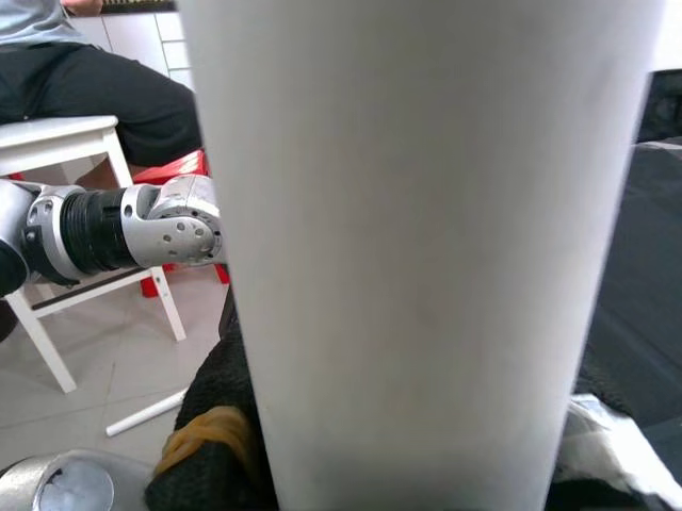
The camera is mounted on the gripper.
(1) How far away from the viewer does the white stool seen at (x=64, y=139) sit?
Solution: 97.7 cm
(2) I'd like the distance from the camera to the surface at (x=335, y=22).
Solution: 4.0 cm
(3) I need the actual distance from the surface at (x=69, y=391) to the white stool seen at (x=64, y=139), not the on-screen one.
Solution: 65.9 cm
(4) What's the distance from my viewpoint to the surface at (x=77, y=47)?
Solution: 105.7 cm
